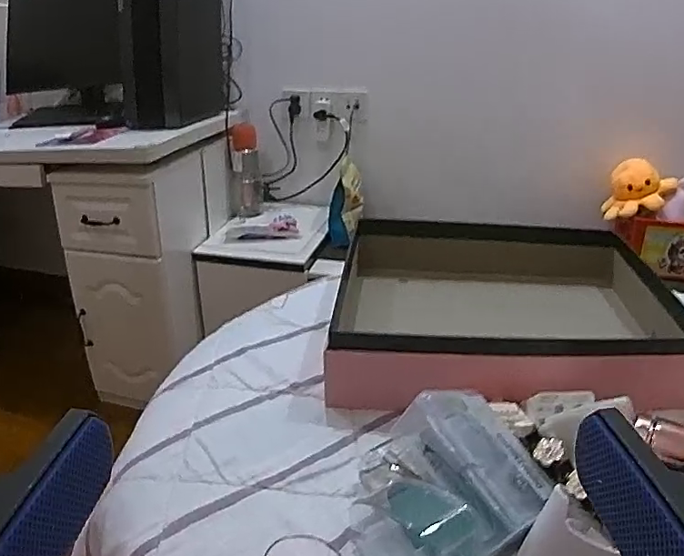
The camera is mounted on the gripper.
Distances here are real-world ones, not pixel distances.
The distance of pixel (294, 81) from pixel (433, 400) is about 4.6 feet.
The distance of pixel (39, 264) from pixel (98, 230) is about 3.4 feet.
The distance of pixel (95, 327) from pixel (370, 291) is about 3.5 feet.
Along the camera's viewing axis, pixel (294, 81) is 5.0 feet out.
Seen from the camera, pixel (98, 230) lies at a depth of 4.0 feet.
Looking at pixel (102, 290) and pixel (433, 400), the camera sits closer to pixel (433, 400).
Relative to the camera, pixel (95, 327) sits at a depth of 4.5 feet.
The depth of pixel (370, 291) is 1.8 feet.
